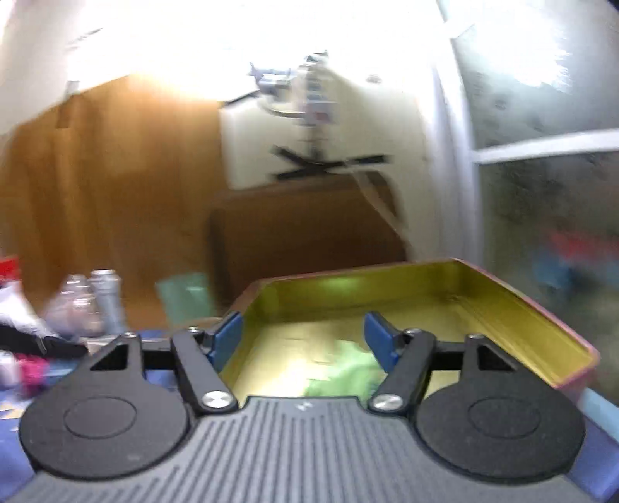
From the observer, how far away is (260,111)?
1.618 feet

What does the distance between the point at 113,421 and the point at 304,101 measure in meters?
0.51

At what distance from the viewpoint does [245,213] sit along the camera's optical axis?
493 millimetres

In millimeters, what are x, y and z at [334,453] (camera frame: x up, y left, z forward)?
(-36, -5, 41)

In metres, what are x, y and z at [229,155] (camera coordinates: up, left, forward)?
(0.167, 0.135, 0.499)

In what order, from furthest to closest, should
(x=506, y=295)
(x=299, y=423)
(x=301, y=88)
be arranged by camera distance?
(x=301, y=88) → (x=506, y=295) → (x=299, y=423)

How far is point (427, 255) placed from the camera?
1.902 ft

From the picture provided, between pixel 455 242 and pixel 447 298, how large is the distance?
0.20m

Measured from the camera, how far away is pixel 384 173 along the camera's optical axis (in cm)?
54.3

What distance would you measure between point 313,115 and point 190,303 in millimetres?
364

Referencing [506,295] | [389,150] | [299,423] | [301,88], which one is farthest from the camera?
[389,150]

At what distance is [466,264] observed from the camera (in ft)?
1.19

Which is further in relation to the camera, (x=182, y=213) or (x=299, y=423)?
(x=182, y=213)

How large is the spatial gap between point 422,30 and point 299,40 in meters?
0.27

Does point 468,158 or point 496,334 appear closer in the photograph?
point 496,334

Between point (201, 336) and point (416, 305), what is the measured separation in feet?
1.22

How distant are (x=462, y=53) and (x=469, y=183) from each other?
0.26 m

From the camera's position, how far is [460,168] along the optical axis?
0.49m

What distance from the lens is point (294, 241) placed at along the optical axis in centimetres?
50.5

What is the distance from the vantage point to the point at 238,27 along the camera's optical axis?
0.46 meters

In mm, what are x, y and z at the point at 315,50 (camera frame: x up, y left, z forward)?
(400, -25, 489)

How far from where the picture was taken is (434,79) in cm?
47.9

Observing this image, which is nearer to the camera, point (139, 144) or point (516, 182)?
point (516, 182)
